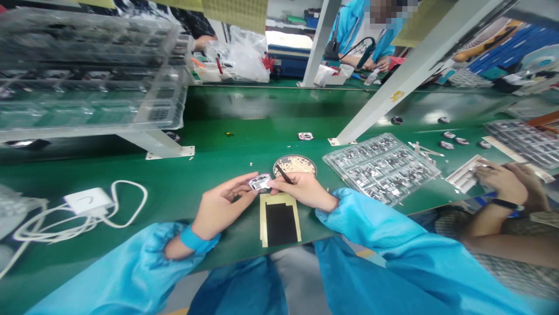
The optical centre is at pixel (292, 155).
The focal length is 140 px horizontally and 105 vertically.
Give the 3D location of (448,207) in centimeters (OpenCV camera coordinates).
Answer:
(72.9, 32.1, 63.6)

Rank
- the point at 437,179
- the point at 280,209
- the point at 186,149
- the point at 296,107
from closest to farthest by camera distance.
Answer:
the point at 280,209, the point at 186,149, the point at 437,179, the point at 296,107

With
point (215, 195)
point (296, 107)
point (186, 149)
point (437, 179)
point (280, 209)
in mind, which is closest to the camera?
point (215, 195)

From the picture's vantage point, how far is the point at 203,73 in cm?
50.6

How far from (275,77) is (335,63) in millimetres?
316

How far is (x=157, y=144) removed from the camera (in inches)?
11.02

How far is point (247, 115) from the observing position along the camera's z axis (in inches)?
28.26

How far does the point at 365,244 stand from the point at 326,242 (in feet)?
0.29

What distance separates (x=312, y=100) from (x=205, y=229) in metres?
0.82

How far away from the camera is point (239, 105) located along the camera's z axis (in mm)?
666

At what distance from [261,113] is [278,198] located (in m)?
0.63

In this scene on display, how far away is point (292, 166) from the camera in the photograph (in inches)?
14.44

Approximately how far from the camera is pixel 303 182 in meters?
0.27

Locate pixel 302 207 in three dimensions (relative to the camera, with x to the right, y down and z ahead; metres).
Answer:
(0.021, 0.163, 0.330)

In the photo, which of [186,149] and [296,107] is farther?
[296,107]

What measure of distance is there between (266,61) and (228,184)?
65.9cm

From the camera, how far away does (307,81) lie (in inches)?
24.24

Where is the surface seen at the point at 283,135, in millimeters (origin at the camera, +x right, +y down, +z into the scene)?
(-34, -91, 445)

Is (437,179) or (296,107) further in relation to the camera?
(296,107)

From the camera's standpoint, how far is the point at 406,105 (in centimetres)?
110.8

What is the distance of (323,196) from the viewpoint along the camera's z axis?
0.845 feet

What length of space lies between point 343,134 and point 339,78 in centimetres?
47.8

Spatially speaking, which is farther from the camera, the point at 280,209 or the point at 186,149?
the point at 186,149
